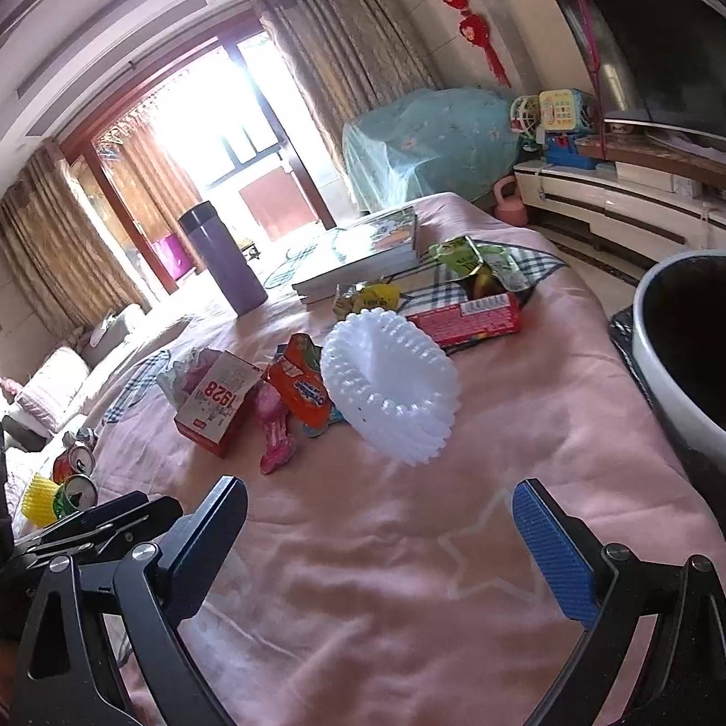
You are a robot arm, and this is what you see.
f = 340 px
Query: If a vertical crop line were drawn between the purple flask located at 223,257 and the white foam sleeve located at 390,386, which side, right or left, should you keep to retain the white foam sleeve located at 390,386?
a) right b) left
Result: a
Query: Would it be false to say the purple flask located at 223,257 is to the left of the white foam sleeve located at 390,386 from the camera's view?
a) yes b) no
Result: b
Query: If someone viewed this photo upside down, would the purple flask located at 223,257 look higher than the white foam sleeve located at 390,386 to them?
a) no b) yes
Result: a
